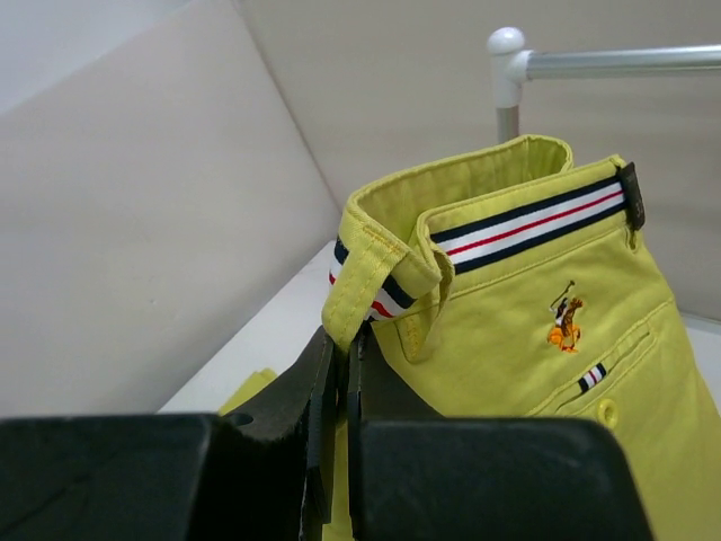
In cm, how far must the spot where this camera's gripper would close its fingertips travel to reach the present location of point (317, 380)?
5.5

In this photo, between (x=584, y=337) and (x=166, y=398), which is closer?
(x=584, y=337)

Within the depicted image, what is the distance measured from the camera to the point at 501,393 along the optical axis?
19.9 centimetres

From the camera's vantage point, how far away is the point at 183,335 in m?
0.90

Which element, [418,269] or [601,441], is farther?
[418,269]

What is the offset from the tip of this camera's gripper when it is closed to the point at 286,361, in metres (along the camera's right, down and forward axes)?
(-0.138, 0.145, 0.691)

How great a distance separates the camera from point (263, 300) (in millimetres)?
1010

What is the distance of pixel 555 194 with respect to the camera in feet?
0.67

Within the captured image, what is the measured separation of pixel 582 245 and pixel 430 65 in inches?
22.15

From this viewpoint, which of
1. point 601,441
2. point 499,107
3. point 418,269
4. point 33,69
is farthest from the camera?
point 33,69

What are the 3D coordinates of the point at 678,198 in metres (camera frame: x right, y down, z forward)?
(0.420, -0.099, 0.585)

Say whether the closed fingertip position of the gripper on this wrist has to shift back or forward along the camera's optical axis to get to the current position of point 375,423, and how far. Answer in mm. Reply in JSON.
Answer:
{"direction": "back", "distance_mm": 115}

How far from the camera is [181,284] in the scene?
2.844 ft

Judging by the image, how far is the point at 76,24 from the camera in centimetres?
63.6

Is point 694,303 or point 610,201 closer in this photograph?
point 610,201

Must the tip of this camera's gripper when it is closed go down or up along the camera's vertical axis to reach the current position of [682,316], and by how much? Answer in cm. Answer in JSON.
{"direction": "down", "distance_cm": 4.5}

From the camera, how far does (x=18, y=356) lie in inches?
27.93

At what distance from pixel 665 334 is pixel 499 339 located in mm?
107

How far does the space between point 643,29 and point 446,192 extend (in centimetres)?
45.4

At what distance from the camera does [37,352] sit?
726 mm

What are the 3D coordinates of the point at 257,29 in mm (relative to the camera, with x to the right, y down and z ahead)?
(-203, -471, 852)

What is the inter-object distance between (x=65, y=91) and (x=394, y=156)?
0.55 meters

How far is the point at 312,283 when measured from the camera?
99.2cm

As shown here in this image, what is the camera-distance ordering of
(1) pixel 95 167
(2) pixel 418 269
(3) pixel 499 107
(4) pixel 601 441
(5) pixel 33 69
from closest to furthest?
(4) pixel 601 441
(2) pixel 418 269
(3) pixel 499 107
(5) pixel 33 69
(1) pixel 95 167

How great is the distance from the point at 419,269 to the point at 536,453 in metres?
0.10

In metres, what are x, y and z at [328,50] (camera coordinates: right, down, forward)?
(-0.061, -0.397, 0.786)
